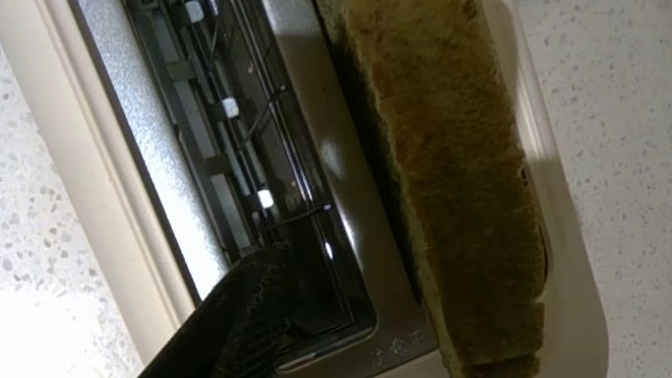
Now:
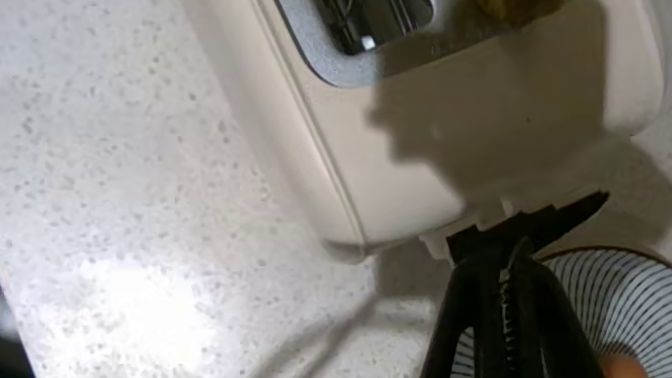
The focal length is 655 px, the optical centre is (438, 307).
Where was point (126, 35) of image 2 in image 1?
[20, 203]
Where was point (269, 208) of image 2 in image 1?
out of view
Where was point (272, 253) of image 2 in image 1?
out of view
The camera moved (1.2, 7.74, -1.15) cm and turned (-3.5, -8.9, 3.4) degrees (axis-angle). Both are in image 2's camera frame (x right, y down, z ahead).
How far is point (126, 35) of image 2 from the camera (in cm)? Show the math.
Match in image 1: (20, 203)
Lens distortion: small
Without the rotation = (20, 203) rotated by (3.5, 8.9, -3.4) degrees = (142, 192)
Disparity in y = 192 - 35 = 157 px
Pixels from centre = 192 - 307 = -115 px
Depth = (focal length × move down - pixels from centre × move ahead) / disparity = (655 × 7.74 - (-115) × (-1.15)) / 157 = (5069.7 - 132.25) / 157 = 4937.45 / 157 = 31.4 cm
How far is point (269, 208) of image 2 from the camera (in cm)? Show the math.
Match in image 1: out of view, so can't triangulate
Estimated depth ≈ 33.5 cm
